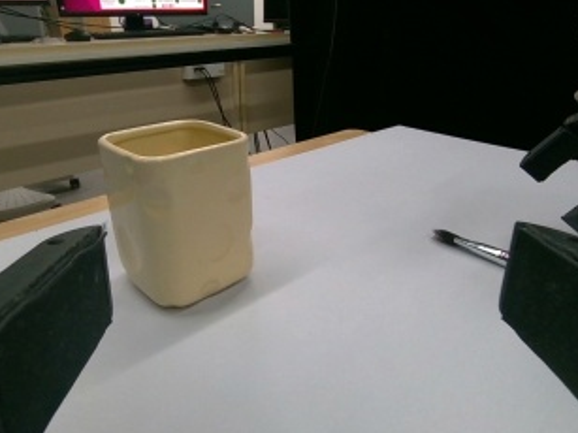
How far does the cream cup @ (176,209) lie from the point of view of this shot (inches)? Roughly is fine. about 9 inches
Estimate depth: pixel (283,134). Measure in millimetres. about 2135 millimetres
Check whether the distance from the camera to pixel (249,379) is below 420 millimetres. yes
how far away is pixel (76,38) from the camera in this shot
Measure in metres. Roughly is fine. about 1.34 metres
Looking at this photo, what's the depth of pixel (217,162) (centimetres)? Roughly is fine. about 25 centimetres
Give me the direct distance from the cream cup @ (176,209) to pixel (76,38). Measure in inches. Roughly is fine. about 56 inches
